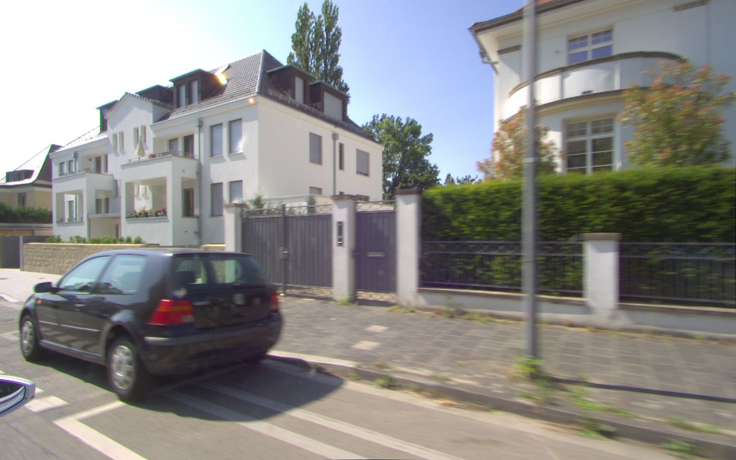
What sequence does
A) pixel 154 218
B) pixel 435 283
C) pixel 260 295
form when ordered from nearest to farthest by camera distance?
pixel 260 295 → pixel 435 283 → pixel 154 218

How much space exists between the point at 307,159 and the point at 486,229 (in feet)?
51.7

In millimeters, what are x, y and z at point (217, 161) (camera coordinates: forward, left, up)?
(19677, 7920, 3769)

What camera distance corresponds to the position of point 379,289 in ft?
25.7

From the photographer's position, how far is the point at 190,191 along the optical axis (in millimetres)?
22189

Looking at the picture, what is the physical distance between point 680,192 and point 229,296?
627 cm

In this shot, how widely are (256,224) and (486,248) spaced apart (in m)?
5.88

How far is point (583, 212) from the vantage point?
5.97m

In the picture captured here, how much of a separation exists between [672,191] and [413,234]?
401 centimetres

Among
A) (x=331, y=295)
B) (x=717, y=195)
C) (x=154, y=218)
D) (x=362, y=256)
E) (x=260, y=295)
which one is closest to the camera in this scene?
(x=260, y=295)

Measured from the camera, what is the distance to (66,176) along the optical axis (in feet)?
84.1

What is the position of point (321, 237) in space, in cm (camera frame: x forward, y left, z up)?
(865, 109, -2)

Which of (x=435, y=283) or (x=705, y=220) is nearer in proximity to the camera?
(x=705, y=220)

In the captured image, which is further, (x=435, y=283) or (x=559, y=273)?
(x=435, y=283)

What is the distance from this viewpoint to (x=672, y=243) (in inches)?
214

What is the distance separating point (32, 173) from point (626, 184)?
181 feet

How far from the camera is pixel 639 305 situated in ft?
17.9

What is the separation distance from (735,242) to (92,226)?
29721mm

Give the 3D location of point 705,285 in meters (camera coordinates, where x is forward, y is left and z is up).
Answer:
(5.44, -4.88, -0.67)

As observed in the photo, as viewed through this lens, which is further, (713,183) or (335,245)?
(335,245)

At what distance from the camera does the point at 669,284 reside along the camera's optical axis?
18.1 ft

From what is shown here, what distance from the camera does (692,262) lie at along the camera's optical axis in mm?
5379

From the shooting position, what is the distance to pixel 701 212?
528 cm
